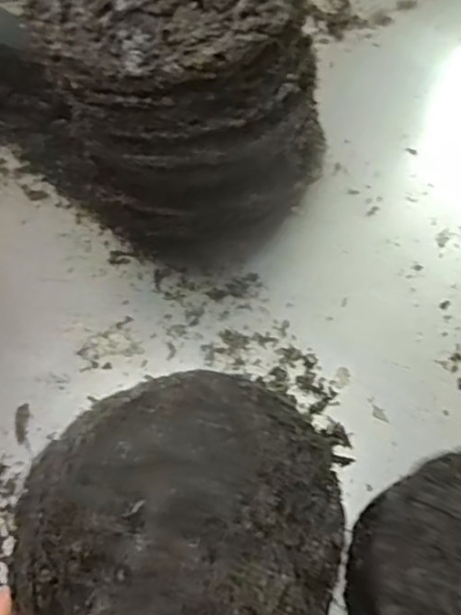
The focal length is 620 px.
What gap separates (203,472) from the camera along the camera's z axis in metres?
0.379

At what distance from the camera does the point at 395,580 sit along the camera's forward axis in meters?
0.399

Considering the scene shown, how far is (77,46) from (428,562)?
0.433 m

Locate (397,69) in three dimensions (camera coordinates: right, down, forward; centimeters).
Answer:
(19.7, -27.8, 72.9)

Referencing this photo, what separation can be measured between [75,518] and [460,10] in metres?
0.745

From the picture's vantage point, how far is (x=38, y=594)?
0.324 meters

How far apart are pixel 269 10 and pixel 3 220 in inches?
13.34

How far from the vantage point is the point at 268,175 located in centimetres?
55.5

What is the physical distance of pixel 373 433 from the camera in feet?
1.750

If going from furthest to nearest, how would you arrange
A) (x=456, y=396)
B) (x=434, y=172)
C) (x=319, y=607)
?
(x=434, y=172)
(x=456, y=396)
(x=319, y=607)

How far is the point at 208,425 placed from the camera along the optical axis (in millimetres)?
391

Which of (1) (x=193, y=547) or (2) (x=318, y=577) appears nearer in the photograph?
(1) (x=193, y=547)

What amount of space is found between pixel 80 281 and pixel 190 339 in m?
0.123

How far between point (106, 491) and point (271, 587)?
12.4 cm

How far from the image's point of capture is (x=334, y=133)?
680mm

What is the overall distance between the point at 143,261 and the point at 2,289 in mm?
134

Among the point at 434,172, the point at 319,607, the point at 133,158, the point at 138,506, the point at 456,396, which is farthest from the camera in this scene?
the point at 434,172

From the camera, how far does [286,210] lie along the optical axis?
634 mm

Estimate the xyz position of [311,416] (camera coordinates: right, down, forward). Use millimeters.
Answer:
(72, 97, 540)

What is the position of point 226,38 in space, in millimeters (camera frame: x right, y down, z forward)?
(-2, -185, 441)

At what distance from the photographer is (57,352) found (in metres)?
0.574

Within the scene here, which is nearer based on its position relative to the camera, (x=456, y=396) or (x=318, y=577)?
(x=318, y=577)
